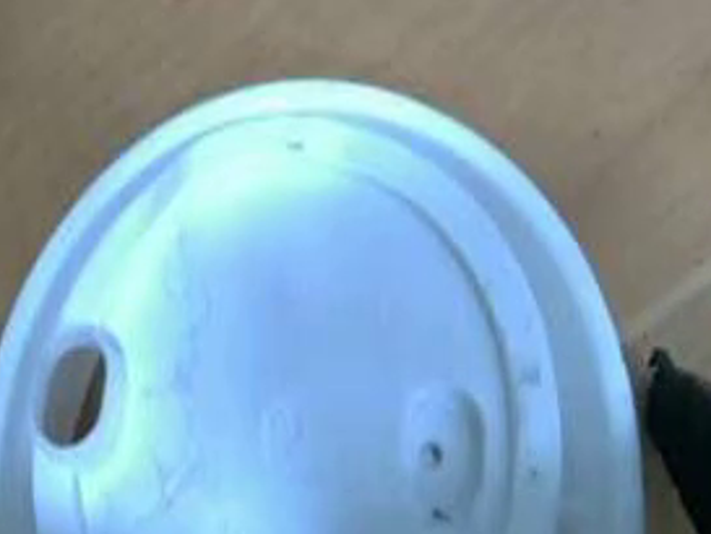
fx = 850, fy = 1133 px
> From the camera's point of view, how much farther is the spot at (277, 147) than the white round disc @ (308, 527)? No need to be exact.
2 centimeters
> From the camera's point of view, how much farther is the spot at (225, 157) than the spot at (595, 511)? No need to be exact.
2 centimeters
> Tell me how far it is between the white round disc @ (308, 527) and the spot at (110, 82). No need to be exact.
8 centimeters
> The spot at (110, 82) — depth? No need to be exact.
16 centimeters
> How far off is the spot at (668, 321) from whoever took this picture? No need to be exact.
14 centimeters
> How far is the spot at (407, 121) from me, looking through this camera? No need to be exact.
14 centimeters
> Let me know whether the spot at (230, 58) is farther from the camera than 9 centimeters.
yes
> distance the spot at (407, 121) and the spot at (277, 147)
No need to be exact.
2 centimeters
